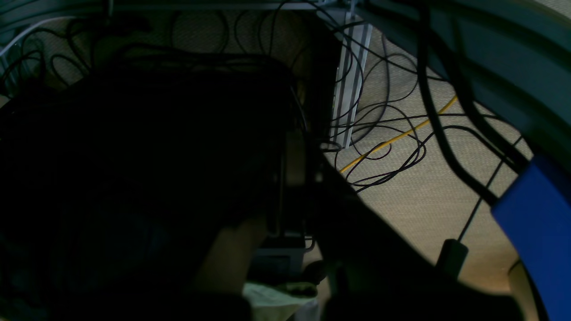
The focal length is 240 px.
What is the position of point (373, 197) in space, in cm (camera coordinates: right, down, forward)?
(32.0, 13.4, 93.7)

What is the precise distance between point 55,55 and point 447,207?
52.56 inches

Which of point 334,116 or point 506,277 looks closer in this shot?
point 334,116

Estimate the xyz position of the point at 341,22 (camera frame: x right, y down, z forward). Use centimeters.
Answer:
(10.7, -29.6, 50.6)

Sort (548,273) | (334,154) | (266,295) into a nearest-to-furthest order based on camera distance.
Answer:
1. (548,273)
2. (266,295)
3. (334,154)

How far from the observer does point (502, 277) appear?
1250 millimetres

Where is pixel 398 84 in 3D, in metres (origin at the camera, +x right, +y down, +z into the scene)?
(0.286, -0.209, 0.638)

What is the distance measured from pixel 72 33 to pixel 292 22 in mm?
512

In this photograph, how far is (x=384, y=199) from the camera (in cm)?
93.9

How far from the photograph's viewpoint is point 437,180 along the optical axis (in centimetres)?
88.6

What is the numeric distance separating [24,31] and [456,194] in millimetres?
1373

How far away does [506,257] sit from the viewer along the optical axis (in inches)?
45.55

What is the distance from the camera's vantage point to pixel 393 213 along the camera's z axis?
0.987m

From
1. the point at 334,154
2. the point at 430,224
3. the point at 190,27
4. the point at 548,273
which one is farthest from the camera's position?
the point at 430,224

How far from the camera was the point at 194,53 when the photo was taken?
22.80 inches

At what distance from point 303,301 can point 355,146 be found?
0.559m

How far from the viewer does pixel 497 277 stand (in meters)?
1.252

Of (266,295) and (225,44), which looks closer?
(266,295)

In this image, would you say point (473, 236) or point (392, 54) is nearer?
point (392, 54)

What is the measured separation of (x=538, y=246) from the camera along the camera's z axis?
0.113m

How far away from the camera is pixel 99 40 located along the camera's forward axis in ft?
1.844

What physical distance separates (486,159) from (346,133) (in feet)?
1.818

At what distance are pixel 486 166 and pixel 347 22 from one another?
28.87 inches
